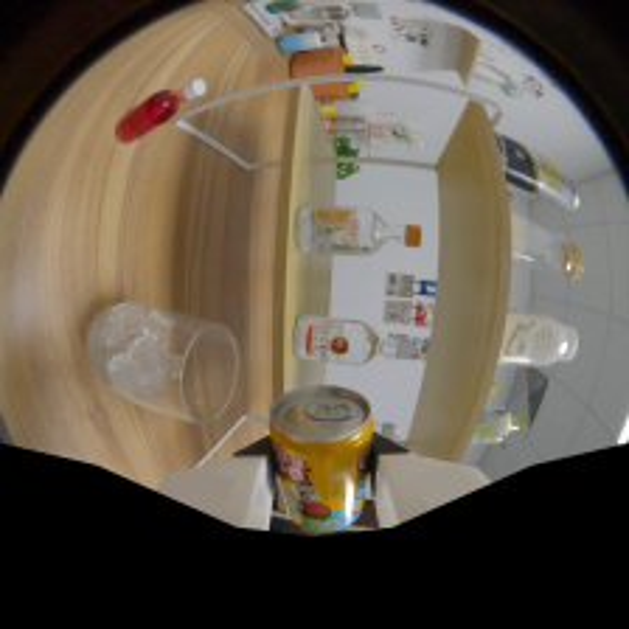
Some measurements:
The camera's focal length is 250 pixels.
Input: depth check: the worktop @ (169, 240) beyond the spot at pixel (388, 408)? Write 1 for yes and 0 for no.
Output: 0
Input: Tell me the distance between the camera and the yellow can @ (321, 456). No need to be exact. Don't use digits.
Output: nine centimetres
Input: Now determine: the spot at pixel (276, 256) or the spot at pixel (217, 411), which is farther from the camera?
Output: the spot at pixel (276, 256)
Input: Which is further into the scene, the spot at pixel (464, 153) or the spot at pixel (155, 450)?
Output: the spot at pixel (155, 450)
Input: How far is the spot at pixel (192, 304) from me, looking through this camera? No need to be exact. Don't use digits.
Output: twenty-nine centimetres
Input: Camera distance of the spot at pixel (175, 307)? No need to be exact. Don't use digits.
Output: twenty-six centimetres
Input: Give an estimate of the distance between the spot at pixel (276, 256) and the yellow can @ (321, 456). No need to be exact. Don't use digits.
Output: fourteen centimetres
